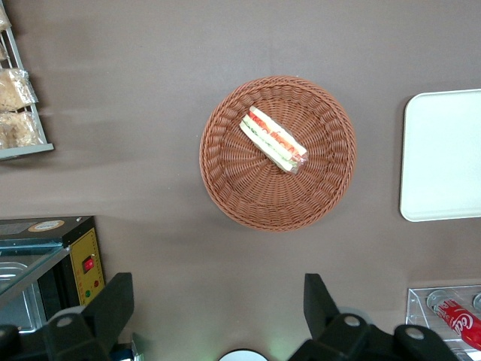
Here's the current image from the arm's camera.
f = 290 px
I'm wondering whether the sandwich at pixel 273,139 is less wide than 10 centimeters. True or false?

true

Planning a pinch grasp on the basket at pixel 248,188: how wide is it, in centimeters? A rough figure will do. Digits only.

29

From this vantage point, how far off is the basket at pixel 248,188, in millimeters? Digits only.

604

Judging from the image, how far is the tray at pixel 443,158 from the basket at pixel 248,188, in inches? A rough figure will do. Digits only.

16

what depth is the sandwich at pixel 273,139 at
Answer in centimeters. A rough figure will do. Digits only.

50

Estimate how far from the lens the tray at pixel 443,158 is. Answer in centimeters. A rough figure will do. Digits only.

60

